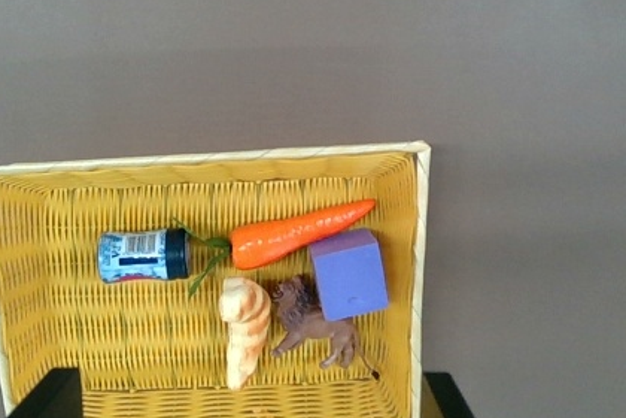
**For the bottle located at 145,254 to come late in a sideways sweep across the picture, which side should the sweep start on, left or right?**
Right.

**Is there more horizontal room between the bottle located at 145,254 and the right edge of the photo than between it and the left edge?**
Yes.

